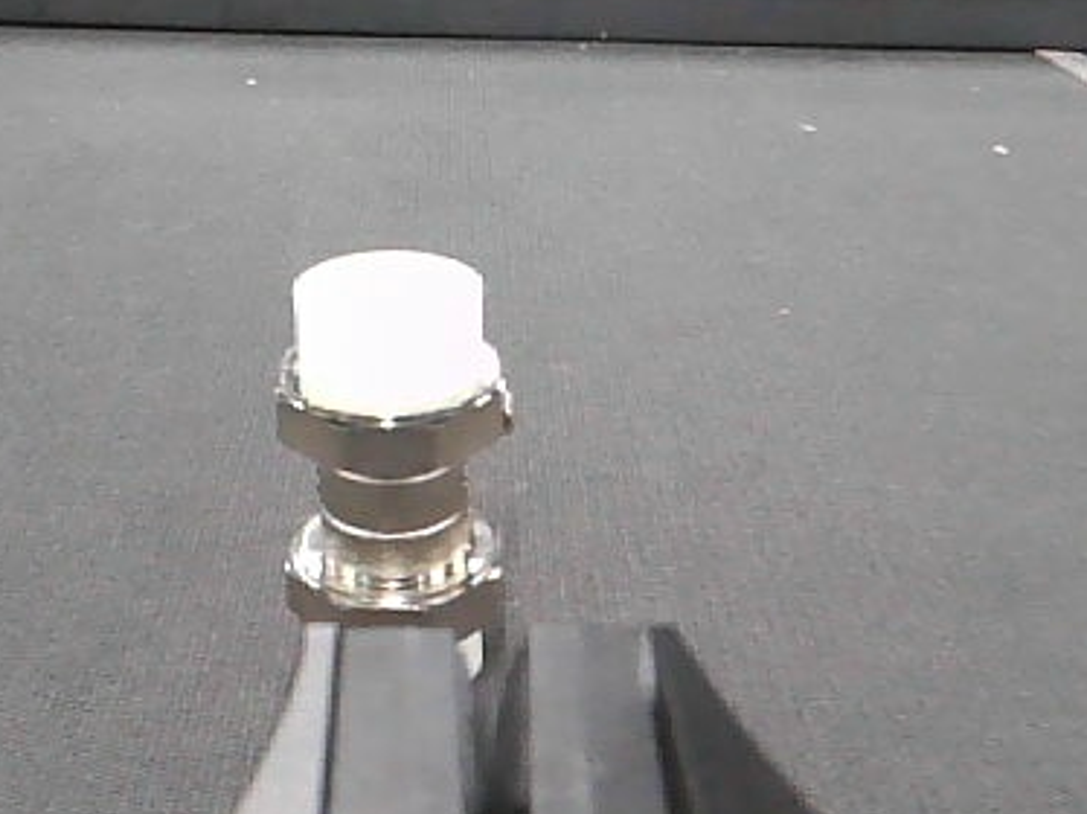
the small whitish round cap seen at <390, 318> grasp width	4 cm.
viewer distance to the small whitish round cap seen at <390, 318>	28 cm.
